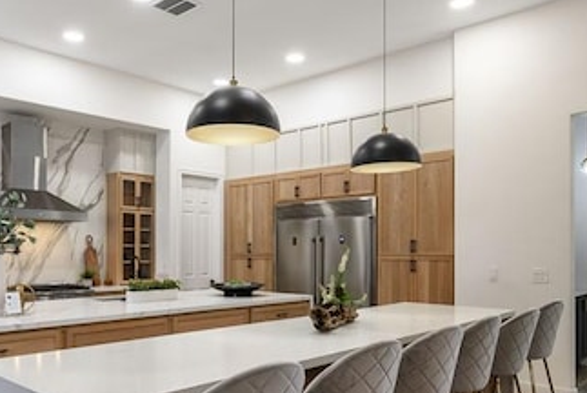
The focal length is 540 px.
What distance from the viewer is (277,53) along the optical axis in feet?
19.1

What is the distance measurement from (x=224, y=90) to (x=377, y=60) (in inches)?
146

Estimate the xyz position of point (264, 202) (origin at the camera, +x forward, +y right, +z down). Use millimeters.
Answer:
(6747, -400, 95)

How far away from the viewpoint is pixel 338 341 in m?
2.44

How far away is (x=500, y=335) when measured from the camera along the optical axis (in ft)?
9.83

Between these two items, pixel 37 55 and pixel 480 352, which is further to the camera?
pixel 37 55

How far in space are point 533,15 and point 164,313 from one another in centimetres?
392

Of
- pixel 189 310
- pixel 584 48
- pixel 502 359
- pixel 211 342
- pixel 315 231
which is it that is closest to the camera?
pixel 211 342

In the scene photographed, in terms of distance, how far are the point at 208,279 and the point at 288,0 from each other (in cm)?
360

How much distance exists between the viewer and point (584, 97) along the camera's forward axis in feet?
15.8

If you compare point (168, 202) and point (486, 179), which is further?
point (168, 202)

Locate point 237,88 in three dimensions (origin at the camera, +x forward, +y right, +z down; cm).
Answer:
(273, -30, -52)

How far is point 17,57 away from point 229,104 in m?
3.49

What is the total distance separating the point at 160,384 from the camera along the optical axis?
152cm

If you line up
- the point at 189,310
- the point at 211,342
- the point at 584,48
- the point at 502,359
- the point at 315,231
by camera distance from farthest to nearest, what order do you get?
1. the point at 315,231
2. the point at 584,48
3. the point at 189,310
4. the point at 502,359
5. the point at 211,342

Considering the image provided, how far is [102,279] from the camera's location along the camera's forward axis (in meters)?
6.13

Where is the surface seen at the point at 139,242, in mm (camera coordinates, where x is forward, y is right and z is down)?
(6395, -1921, 566)

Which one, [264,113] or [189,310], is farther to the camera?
[189,310]

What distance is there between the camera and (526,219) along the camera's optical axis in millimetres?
4968

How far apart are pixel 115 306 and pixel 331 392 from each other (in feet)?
7.75

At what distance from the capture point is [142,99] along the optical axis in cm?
627

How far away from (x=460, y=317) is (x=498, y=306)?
1.77 meters

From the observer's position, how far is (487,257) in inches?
201
